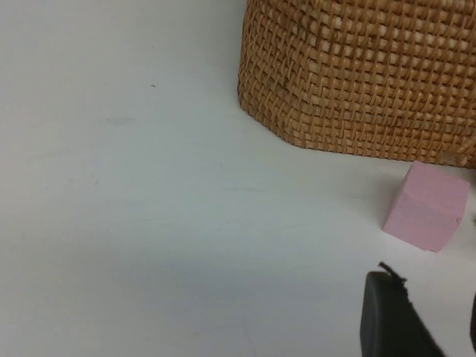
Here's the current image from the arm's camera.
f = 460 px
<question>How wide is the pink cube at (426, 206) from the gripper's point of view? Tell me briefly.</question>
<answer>Approximately 34 mm.</answer>
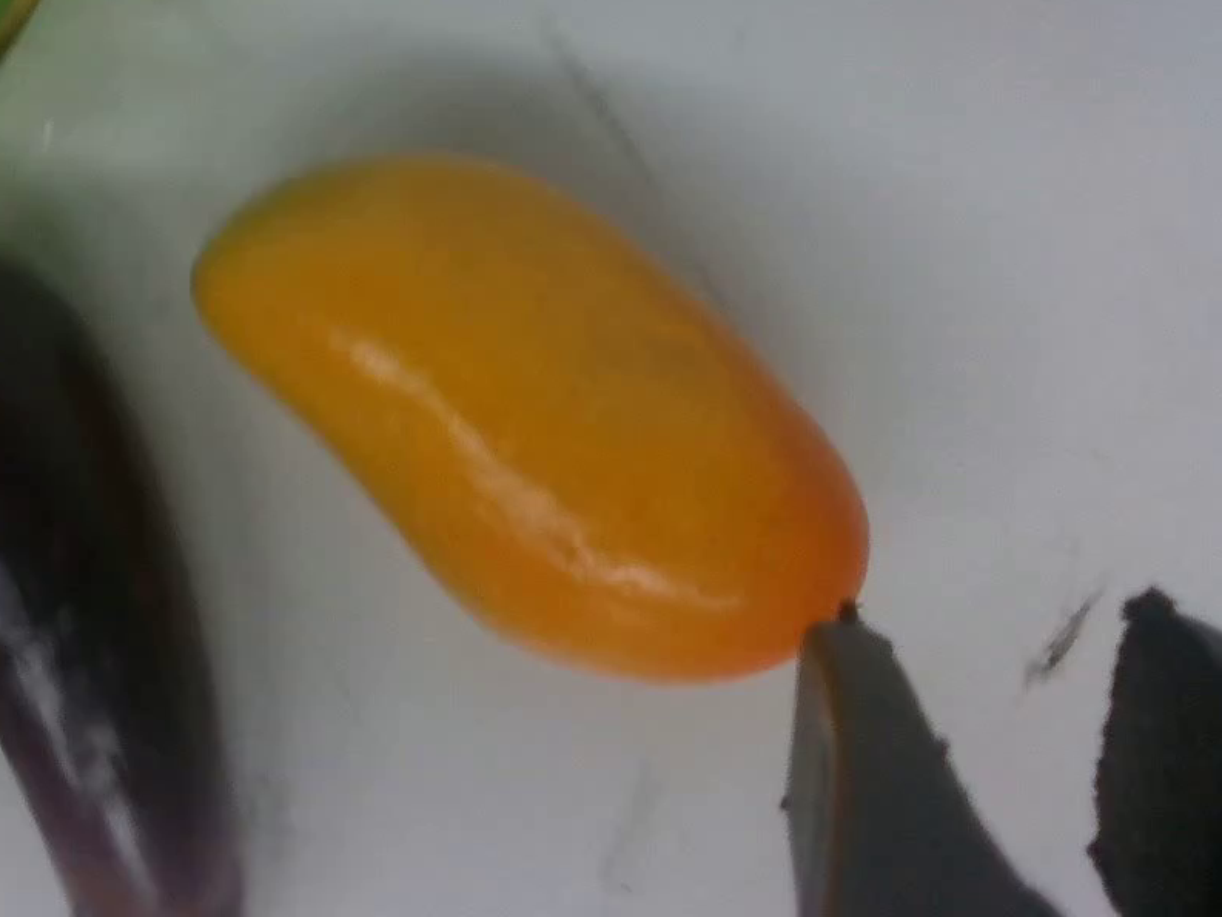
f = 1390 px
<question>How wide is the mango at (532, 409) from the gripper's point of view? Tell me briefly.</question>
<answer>Approximately 63 mm.</answer>
